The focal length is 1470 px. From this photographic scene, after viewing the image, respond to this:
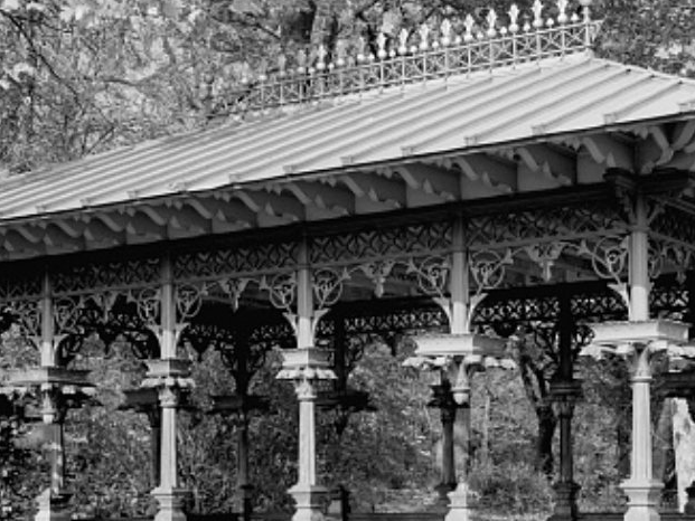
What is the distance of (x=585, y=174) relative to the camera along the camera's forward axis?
30.2 feet

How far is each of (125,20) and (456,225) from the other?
10007 millimetres

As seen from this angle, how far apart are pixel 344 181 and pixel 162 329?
2629mm

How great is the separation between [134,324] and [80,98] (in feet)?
22.7

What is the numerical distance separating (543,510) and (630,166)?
21.1m

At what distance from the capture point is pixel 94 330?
13344 millimetres

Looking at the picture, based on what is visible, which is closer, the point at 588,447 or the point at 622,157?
the point at 622,157

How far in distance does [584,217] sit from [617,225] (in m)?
0.22

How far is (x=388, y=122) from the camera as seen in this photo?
35.7 feet

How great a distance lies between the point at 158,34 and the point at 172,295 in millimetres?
11276

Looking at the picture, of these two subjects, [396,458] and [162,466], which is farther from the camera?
[396,458]

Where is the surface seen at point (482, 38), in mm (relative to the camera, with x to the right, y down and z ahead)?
(1117, -1831, 12146)

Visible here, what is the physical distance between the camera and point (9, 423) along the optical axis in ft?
53.4

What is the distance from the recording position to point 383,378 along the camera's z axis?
1016 inches

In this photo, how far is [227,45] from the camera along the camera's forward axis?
77.8 ft

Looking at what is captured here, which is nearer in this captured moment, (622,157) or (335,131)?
(622,157)

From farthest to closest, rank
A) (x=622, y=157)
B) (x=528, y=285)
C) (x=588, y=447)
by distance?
(x=588, y=447) > (x=528, y=285) > (x=622, y=157)

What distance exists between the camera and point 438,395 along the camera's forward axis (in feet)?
47.1

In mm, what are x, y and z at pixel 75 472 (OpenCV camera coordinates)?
(-3437, 2681, 18616)

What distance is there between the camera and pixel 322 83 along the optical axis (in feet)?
44.4

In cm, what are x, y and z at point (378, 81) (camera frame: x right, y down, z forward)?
(28, -158, 1298)

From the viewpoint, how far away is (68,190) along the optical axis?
11.8 meters

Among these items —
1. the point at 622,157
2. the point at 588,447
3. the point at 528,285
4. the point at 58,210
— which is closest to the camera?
the point at 622,157
